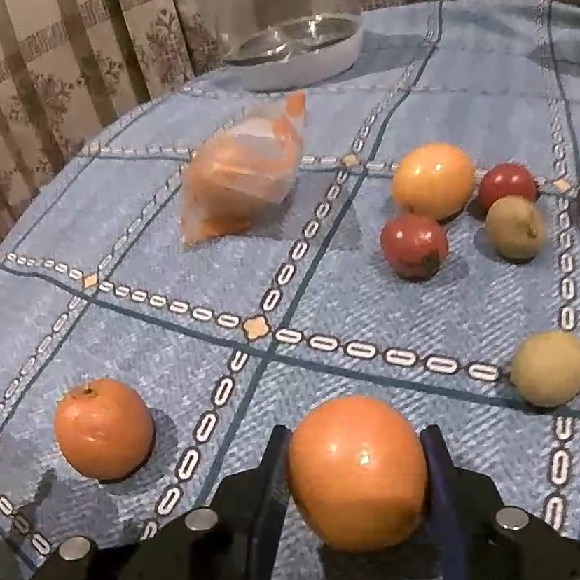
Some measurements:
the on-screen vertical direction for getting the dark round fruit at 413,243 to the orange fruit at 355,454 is down
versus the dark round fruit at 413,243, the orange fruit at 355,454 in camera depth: closer
